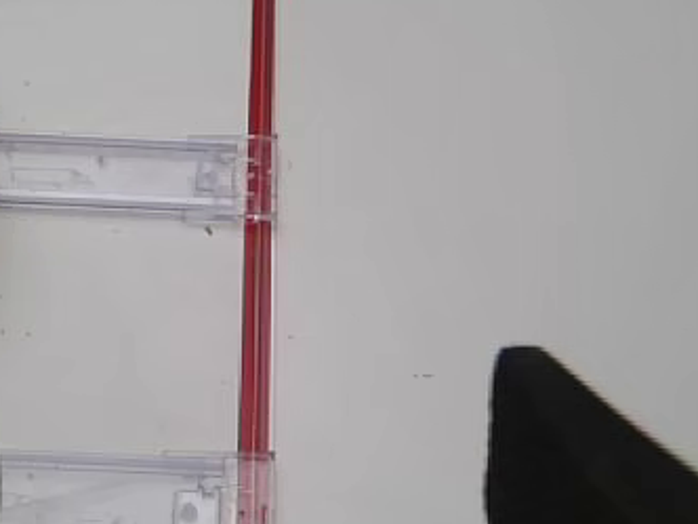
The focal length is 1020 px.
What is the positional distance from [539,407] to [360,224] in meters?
0.30

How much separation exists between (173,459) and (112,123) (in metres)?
0.14

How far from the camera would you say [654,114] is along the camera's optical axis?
448 mm

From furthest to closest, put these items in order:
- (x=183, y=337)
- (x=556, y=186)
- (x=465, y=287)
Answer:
(x=556, y=186) > (x=465, y=287) > (x=183, y=337)

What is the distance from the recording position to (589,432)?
0.327 ft

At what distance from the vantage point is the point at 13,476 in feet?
1.10

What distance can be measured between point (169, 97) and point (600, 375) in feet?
0.65

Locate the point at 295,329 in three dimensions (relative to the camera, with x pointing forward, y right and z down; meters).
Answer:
(0.375, -0.019, 0.024)

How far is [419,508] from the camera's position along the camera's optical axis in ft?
1.15

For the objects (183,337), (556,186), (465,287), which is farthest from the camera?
(556,186)

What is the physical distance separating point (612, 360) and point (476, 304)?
1.99 inches

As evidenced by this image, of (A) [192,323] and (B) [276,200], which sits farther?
(B) [276,200]

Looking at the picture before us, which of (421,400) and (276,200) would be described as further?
(276,200)

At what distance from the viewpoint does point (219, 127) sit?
41.6 cm

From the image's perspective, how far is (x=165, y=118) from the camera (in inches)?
16.32

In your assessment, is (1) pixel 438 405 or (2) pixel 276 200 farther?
(2) pixel 276 200

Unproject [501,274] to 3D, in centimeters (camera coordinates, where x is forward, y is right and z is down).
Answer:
(39.9, 5.7, 0.4)

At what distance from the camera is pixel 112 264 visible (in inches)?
14.89

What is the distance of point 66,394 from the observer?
351 millimetres

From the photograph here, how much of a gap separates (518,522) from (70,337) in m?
0.27

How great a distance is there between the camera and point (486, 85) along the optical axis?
17.55 inches

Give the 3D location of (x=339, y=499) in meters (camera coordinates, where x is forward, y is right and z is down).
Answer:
(0.347, -0.004, 0.076)

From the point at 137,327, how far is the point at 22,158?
3.46 inches
